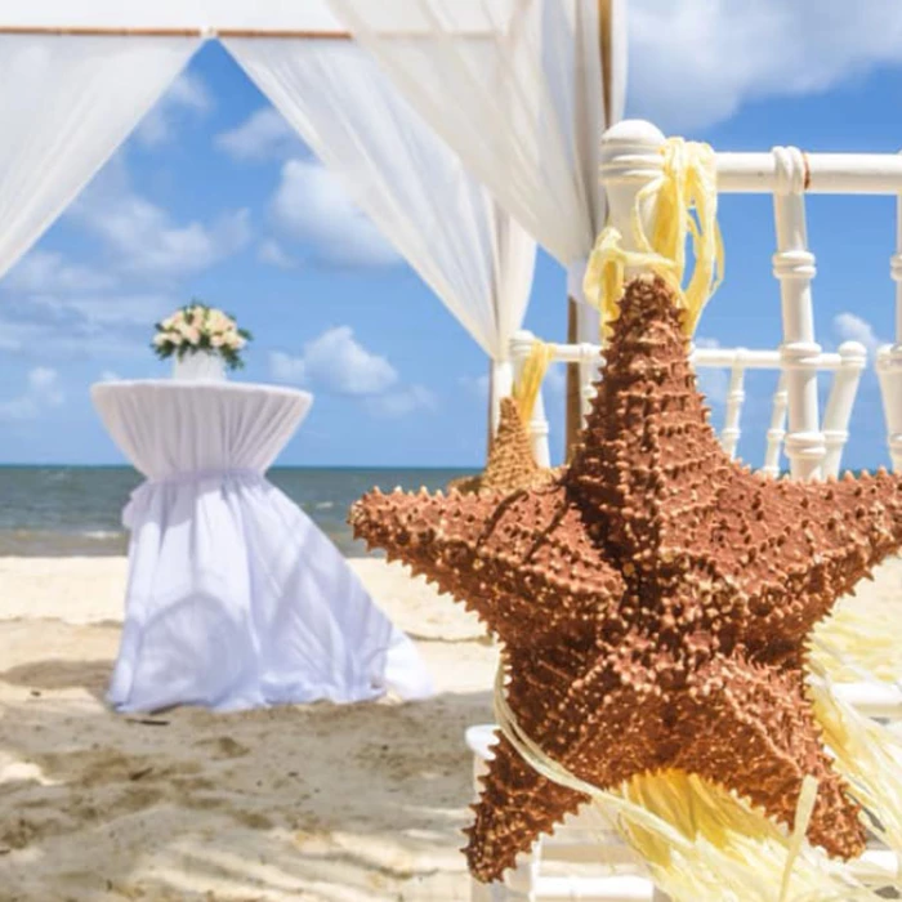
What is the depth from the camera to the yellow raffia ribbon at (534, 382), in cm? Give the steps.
Edge pixels: (546, 343), (520, 419)
True size across the view: about 21.9 cm
Size in pixels = sqrt((546 - 520)^2 + (419 - 343)^2) = 80 px
Focal length: about 1080 px
Distance = focal length * true size / size in pixels = 1080 * 21.9 / 80 = 295.6 cm
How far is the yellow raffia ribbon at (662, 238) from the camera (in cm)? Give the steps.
Edge pixels: (706, 143), (607, 332)
True size across the view: about 15.0 cm
Size in pixels = sqrt((706 - 607)^2 + (332 - 143)^2) = 213 px
Distance = focal length * true size / size in pixels = 1080 * 15.0 / 213 = 76.1 cm
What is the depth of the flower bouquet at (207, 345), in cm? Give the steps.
Edge pixels: (151, 339), (251, 339)
True size across the view: about 36.7 cm
Size in pixels = 251 - 151 = 100 px
Distance = focal length * true size / size in pixels = 1080 * 36.7 / 100 = 396.4 cm
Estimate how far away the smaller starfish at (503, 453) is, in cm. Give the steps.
Edge pixels: (448, 487), (534, 447)
True size across the view: about 26.1 cm
Size in pixels = sqrt((534 - 448)^2 + (487 - 447)^2) = 95 px
Distance = focal length * true size / size in pixels = 1080 * 26.1 / 95 = 296.7 cm
